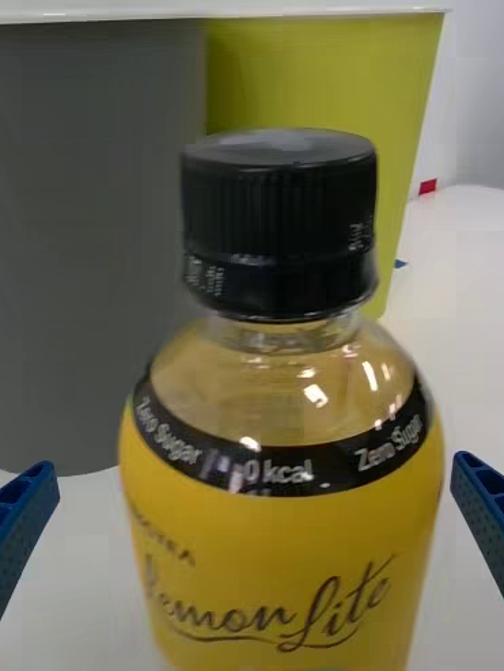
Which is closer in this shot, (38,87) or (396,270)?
(38,87)

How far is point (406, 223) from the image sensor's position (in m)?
0.647

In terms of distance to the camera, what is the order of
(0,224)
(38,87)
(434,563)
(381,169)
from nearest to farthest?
(38,87)
(0,224)
(434,563)
(381,169)

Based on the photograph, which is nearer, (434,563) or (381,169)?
(434,563)

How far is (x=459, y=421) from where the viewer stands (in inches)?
13.22

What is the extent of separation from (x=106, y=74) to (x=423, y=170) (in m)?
0.598

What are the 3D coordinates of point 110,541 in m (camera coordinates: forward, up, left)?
(0.271, -0.103, 0.071)

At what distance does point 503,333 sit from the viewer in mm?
423

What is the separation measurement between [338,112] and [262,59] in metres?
0.057

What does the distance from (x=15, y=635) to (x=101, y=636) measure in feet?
0.123

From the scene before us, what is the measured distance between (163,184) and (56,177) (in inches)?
1.93

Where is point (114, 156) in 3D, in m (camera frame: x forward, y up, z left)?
(0.222, 0.075, 0.058)

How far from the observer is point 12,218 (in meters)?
0.222

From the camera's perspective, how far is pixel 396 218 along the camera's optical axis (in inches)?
16.19

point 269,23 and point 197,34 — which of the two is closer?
point 197,34

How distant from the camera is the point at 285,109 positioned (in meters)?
0.326

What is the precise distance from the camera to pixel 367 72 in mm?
320

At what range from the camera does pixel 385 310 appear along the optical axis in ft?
1.531

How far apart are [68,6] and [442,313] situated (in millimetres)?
370

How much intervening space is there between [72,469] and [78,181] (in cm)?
17.1

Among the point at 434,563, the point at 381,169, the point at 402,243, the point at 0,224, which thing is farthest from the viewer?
the point at 402,243

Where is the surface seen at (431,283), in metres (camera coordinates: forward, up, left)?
(0.505, 0.050, -0.171)

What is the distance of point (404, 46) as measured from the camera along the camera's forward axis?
320 millimetres
